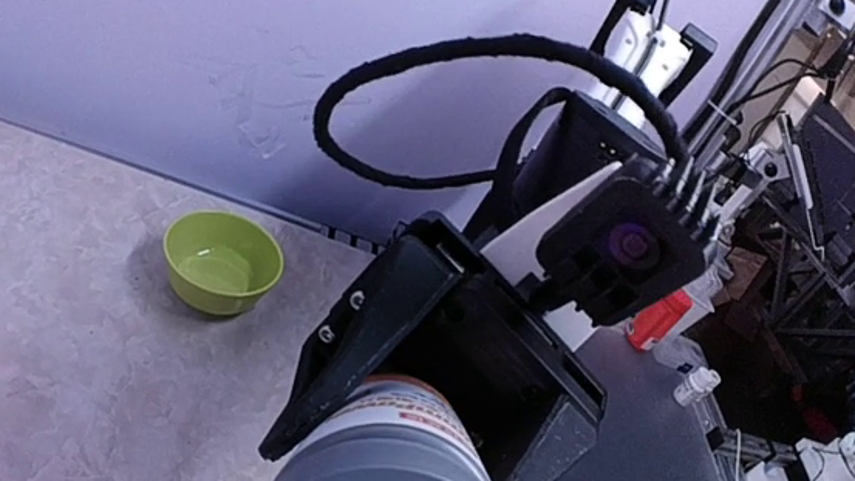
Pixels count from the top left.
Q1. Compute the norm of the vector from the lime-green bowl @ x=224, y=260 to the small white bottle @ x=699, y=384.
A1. 67.7 cm.

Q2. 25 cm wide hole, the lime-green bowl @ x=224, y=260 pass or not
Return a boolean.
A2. True

